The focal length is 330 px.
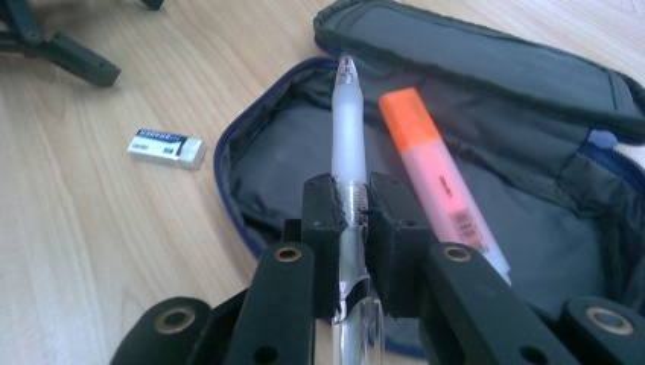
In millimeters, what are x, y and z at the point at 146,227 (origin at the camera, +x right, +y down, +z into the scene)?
(-99, 26, 187)

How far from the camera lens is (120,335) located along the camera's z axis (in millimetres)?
159

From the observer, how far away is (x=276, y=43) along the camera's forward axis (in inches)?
10.52

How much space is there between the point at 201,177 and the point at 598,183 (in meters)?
0.226

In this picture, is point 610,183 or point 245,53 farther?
point 245,53

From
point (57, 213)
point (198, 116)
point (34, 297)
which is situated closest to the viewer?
point (34, 297)

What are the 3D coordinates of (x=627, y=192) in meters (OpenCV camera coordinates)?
(0.156, 0.005, 0.168)

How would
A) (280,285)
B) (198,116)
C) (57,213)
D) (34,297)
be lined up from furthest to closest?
(198,116) → (57,213) → (34,297) → (280,285)

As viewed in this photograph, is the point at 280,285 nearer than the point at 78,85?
Yes

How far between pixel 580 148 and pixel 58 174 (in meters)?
0.309

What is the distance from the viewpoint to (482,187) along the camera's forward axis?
0.192 metres

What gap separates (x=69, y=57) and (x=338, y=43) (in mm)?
177

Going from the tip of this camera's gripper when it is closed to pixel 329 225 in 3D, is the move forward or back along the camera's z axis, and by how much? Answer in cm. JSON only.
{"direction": "back", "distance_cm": 3.5}

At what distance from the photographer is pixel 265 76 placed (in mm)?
248

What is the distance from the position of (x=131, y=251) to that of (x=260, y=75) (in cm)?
14.9

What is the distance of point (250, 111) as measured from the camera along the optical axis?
0.588 ft

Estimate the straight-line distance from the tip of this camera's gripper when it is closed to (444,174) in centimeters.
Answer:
8.3

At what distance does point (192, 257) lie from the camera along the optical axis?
178mm

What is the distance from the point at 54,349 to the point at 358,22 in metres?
0.263

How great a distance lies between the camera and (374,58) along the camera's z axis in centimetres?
21.5

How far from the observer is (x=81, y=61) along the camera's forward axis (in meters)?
0.217

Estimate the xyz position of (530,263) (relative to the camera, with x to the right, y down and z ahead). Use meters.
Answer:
(0.107, 0.042, 0.168)

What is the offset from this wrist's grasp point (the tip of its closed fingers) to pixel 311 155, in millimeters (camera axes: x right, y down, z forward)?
(-15, -22, 88)

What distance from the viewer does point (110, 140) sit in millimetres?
217

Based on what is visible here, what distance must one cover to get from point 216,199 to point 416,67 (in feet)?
0.478

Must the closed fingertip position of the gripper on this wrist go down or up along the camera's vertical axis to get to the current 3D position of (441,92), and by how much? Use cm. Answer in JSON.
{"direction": "up", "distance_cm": 6.3}

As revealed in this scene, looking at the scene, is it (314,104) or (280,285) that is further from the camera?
(314,104)
